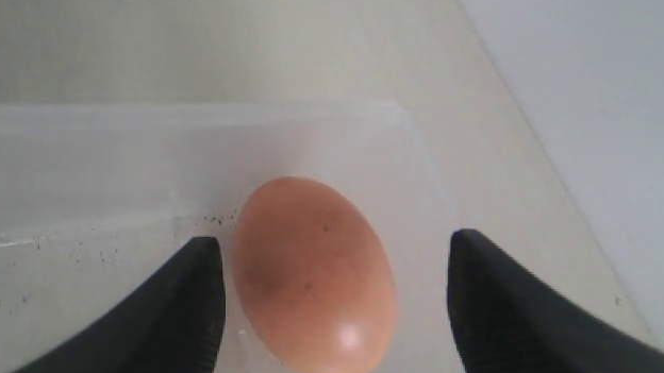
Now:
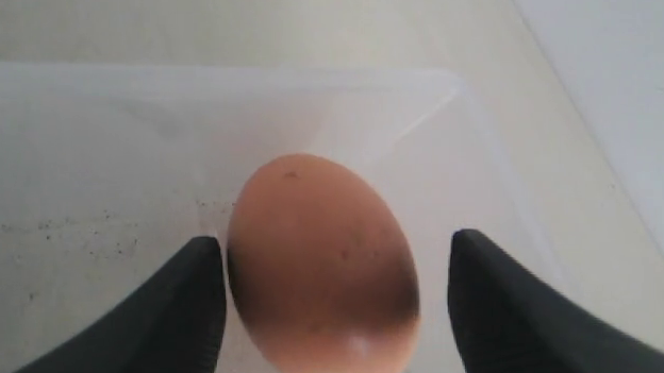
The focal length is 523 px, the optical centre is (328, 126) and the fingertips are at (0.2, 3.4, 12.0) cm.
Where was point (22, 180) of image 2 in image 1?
[17, 197]
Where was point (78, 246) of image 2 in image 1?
[65, 254]
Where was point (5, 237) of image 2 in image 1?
[1, 247]
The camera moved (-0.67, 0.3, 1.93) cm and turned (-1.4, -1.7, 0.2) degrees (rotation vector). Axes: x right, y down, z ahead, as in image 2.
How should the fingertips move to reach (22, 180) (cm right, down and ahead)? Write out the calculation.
Match in image 1: (17, 197)
Lens distortion: small
With the camera's turn undone = (17, 197) rotated by (1.4, 1.7, -0.2) degrees = (39, 184)
Shift in x = 39 - 22 = 17 px
Pixels from centre = 39 - 328 = -289 px
Depth = (focal length * move right - pixels from centre * move ahead) / shift = (523 * (-0.67) - (-289) * 1.93) / 17 = (-350.41 - (-557.77)) / 17 = 207.36 / 17 = 12.2 cm
Right of the camera ~ -7.0 cm
Down from the camera ~ 1.2 cm
Offset = (right, down, depth) - fingertips = (-7.0, 1.2, 12.2) - (0.2, 3.4, 12.0) = (-7.2, -2.2, 0.2) cm
Is that point where the fingertips would close? no
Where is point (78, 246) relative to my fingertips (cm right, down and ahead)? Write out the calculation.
Match in image 1: (65, 254)
Lens distortion: small
With the camera's turn undone = (65, 254) rotated by (1.4, 1.7, -0.2) degrees = (86, 240)
Shift in x = 86 - 78 = 8 px, too small to triangulate
Depth by eye ~ 12.4 cm
Right of the camera = (x - centre x) * depth / focal length = (78 - 328) * 12.4 / 523 = -5.9 cm
Down from the camera = (y - centre y) * depth / focal length = (246 - 126) * 12.4 / 523 = 2.8 cm
Offset = (right, down, depth) - fingertips = (-5.9, 2.8, 12.4) - (0.2, 3.4, 12.0) = (-6.1, -0.6, 0.4) cm
Is that point where the fingertips would close? no
